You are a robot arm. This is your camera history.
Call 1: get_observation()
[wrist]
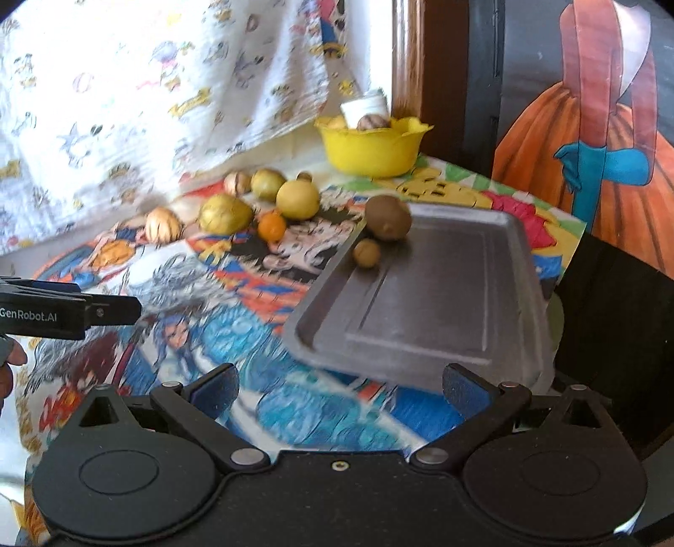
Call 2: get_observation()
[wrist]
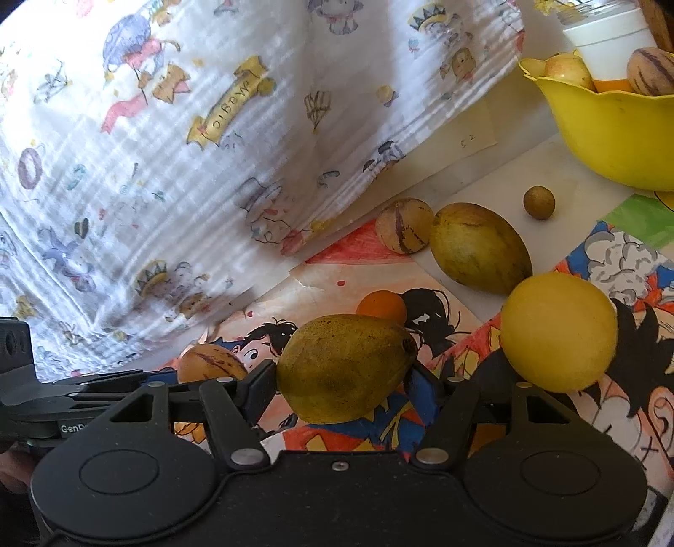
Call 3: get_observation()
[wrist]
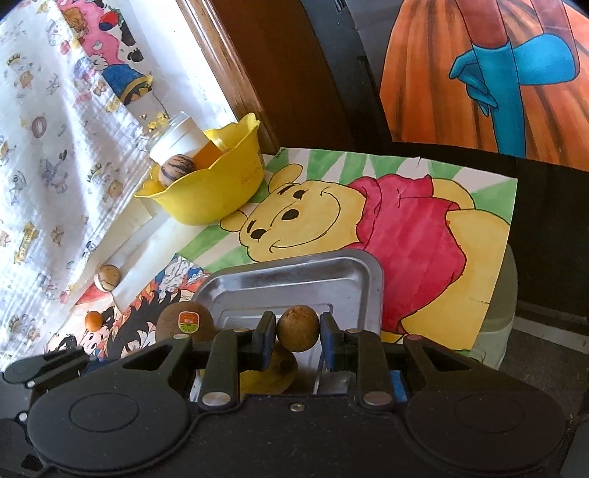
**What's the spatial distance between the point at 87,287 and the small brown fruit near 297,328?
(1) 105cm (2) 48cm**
(2) 48cm

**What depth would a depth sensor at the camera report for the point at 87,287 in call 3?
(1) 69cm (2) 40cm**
(2) 40cm

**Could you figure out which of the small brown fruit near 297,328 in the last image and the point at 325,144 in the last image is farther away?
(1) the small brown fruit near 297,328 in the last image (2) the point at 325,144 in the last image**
(2) the point at 325,144 in the last image

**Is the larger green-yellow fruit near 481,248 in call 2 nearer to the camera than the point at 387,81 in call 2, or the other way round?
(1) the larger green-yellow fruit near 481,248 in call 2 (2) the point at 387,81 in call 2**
(1) the larger green-yellow fruit near 481,248 in call 2

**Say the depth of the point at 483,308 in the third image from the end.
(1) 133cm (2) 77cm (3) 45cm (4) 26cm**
(4) 26cm

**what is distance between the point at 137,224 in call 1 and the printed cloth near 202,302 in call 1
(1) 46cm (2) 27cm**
(2) 27cm

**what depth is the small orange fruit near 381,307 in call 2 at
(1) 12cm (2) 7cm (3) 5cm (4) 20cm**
(4) 20cm

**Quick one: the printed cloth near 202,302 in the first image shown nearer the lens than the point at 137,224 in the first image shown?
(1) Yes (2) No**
(1) Yes

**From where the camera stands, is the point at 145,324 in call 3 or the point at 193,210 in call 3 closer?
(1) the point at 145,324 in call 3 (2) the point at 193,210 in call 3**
(1) the point at 145,324 in call 3

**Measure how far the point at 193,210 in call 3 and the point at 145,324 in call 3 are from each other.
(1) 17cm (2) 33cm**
(1) 17cm

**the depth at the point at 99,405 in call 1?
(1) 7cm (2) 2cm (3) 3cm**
(1) 7cm

